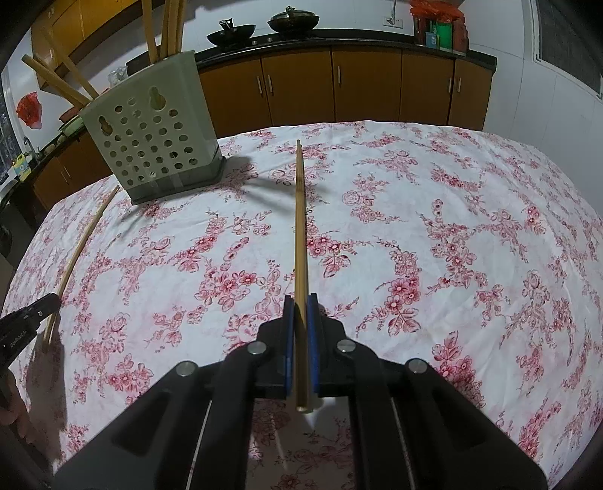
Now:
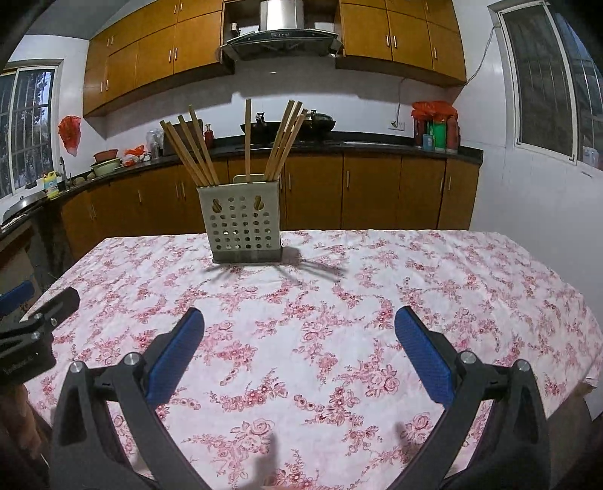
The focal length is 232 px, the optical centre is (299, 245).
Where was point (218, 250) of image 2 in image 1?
[131, 186]
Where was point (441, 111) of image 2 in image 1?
[445, 11]
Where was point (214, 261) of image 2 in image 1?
[132, 202]
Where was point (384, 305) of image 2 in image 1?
[401, 267]
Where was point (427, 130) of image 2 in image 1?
[429, 28]
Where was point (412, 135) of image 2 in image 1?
[412, 33]
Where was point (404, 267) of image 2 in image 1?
[429, 180]
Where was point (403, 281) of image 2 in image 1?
[432, 208]
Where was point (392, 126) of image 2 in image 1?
[388, 23]
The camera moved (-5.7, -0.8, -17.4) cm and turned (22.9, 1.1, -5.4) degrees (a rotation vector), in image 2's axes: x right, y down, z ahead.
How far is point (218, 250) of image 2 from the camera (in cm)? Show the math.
In image 1: (131, 186)
Lens distortion: too large to triangulate
Depth by eye ≈ 40.4 cm
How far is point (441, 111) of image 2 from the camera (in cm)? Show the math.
In image 1: (445, 11)
Lens distortion: too large to triangulate
Depth by eye ≈ 151.1 cm
